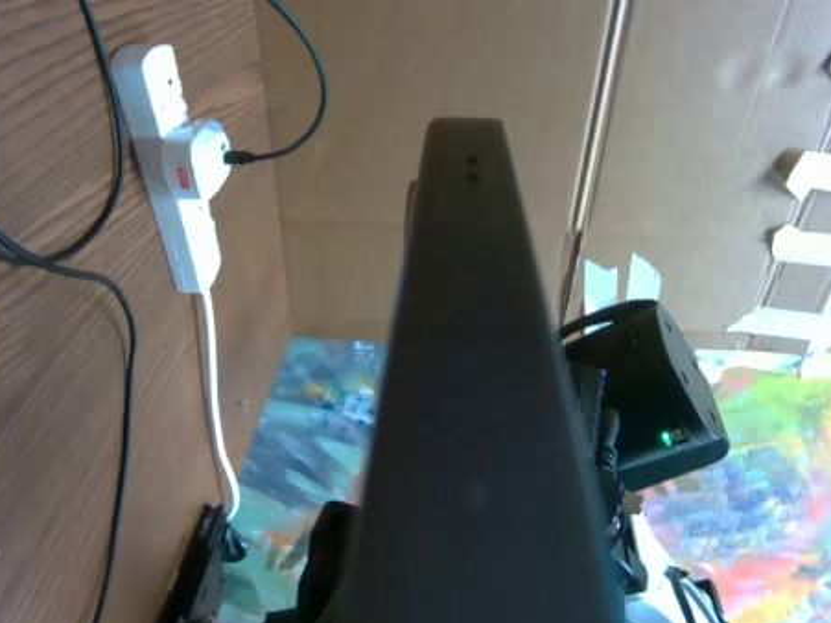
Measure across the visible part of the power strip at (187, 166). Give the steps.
Actual size ≈ 19.8 cm
Edges: (151, 46), (219, 270)
Apparent size = √((219 − 151)² + (270 − 46)²) = 234 px
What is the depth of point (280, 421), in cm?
112.7
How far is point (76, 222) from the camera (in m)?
0.385
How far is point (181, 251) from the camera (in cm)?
51.2
